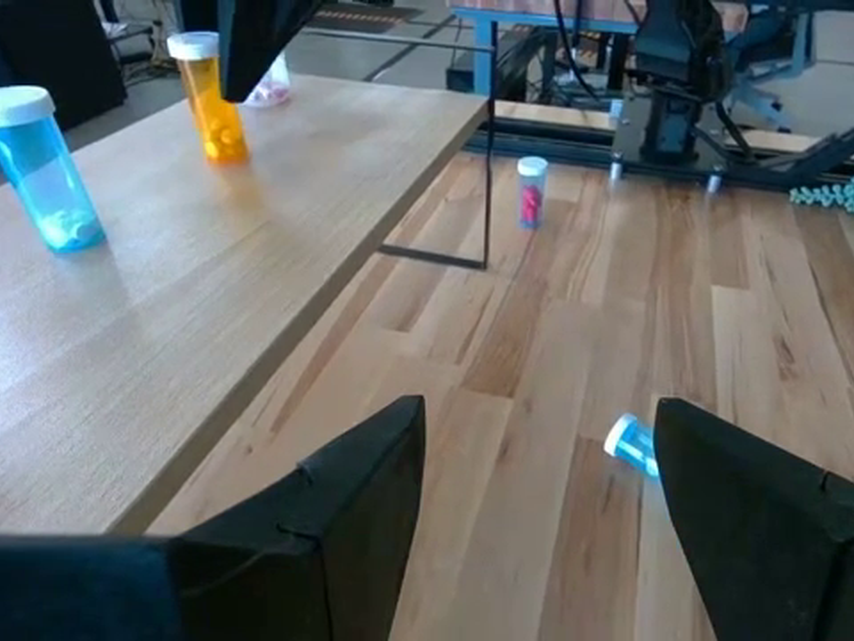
Is the light blue bottle located at (x=9, y=113) to the gripper's left or to its right?
left
Vertical misalignment, gripper frame, to the light blue bottle located at (x=9, y=113): how much and which way, in centimetres? Digits only. Count down as positive.
-5.7
What is the remaining forward travel for the fingers to reach the light blue bottle located at (x=9, y=113), in centimetres? Digits only.
12.5
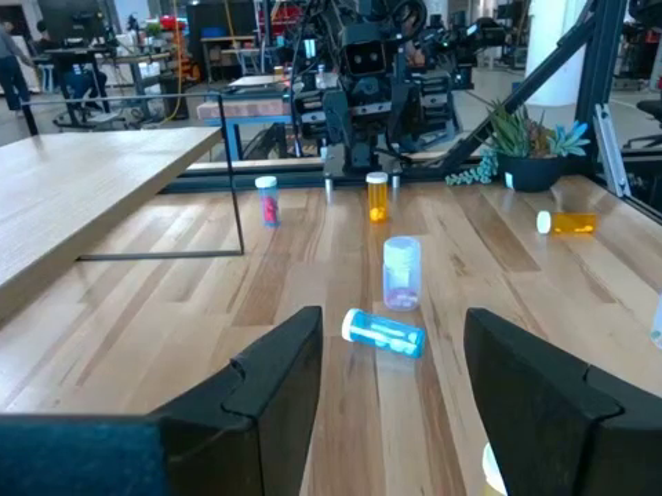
Vertical misalignment, gripper frame, to the light blue bottle located at (x=368, y=329): how much and which way, in centimetres? Digits only. Positive means down.
12.5
What is the remaining forward travel for the fingers to reach the light blue bottle located at (x=368, y=329), in centimetres? Digits only.
21.7
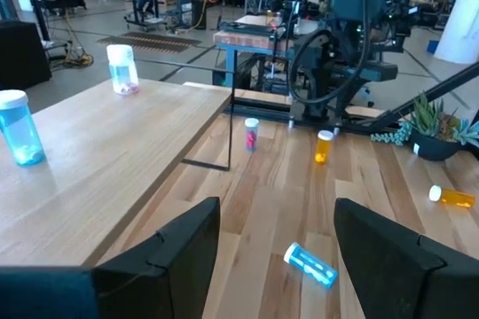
Vertical misalignment, gripper frame, to the light blue bottle located at (x=299, y=257): how much and which way, in centimetres? Digits only. Positive means down.
17.5
What is the remaining forward travel for the fingers to reach the white cap located at (x=9, y=98), in centimetres? Digits only.
13.1
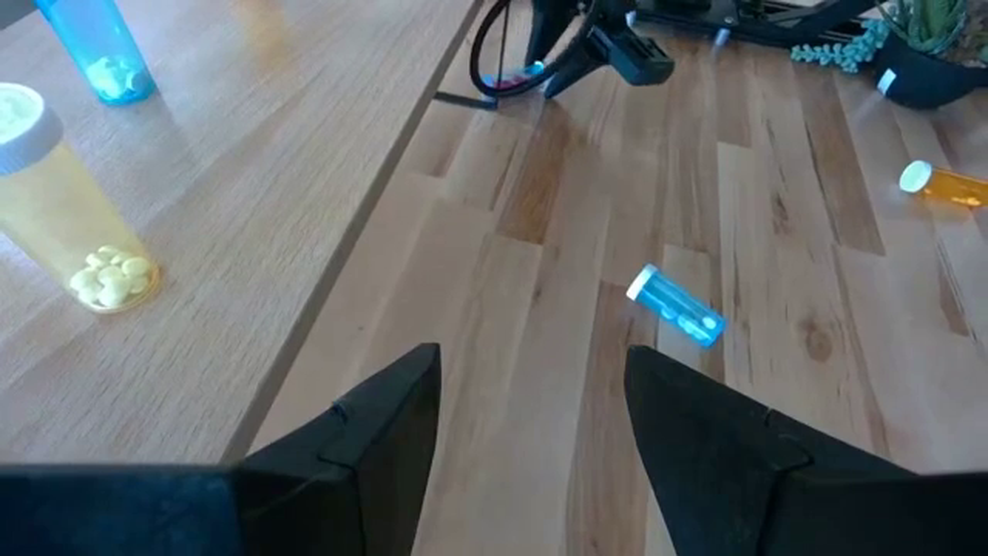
Vertical misalignment, gripper frame, to the pale yellow bottle located at (x=59, y=218): how much and which way, in centimetres? Digits only. Count down as positive.
-2.9
What is the remaining forward travel for the fingers to reach the light blue bottle located at (x=101, y=47), in centimetres? Digits only.
11.2
